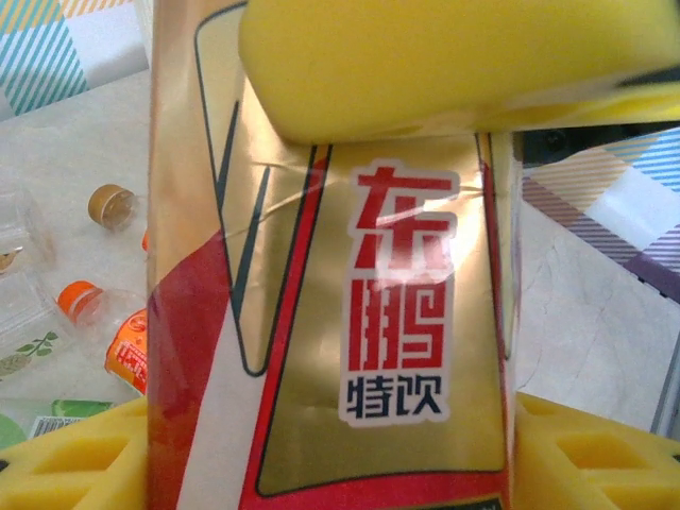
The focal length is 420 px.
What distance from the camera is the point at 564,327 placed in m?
0.438

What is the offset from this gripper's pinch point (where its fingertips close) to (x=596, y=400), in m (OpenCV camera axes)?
(0.251, 0.102, 0.302)

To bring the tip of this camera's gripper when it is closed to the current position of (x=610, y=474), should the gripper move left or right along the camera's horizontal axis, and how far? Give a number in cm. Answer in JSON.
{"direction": "right", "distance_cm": 3.8}

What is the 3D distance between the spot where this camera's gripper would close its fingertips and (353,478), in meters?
0.040

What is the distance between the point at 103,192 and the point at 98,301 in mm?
101

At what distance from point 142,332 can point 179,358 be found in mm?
269

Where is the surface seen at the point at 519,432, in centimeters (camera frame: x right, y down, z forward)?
(3.3, 3.1, 7.3)

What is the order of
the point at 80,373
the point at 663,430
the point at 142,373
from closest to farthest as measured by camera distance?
1. the point at 142,373
2. the point at 80,373
3. the point at 663,430

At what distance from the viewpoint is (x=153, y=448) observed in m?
0.064

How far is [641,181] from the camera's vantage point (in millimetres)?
507

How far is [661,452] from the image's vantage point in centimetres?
6.3

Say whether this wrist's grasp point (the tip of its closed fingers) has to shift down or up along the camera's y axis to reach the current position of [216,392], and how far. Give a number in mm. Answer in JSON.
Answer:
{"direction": "up", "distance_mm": 17}

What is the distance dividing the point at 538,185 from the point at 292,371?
2.058 feet

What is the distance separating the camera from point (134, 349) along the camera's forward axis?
11.39 inches

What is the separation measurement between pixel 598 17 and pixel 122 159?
0.496 m

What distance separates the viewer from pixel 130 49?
52.3 cm

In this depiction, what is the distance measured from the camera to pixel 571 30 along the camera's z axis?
0.110 feet

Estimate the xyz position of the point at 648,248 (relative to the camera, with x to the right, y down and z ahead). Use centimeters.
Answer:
(41.5, -1.1, 54.5)

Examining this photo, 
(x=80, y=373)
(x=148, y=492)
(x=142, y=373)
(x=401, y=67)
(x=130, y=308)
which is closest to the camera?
(x=401, y=67)

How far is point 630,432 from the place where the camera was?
69 mm

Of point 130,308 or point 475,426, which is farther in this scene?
point 130,308

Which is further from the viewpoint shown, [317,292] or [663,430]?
[663,430]

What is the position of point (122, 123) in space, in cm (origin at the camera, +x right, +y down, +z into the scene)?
(-24.6, -15.5, 48.3)

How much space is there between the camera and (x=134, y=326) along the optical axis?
296 millimetres

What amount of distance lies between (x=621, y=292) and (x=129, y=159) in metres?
0.579
